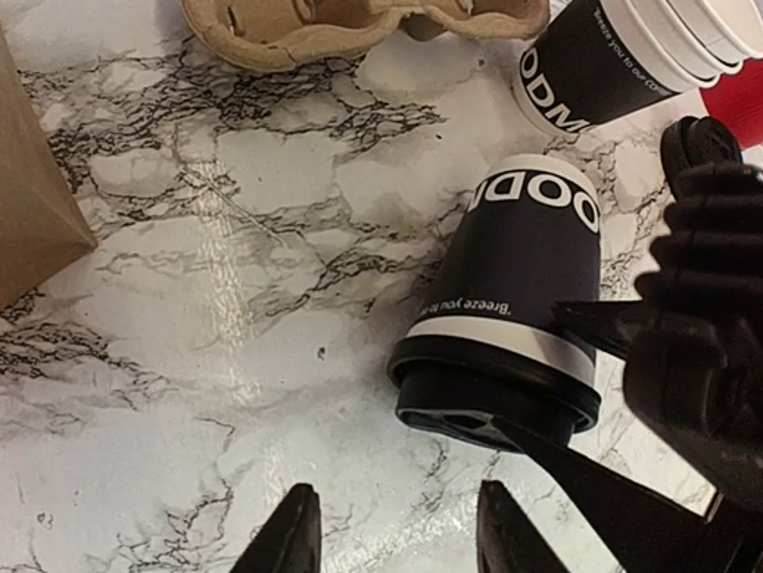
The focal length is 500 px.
Suppose you trimmed away the left half of the picture. Would most of the takeout coffee remain?
yes
From which side should air be blown at the takeout coffee to move it away from the photo's middle, left or right?
left
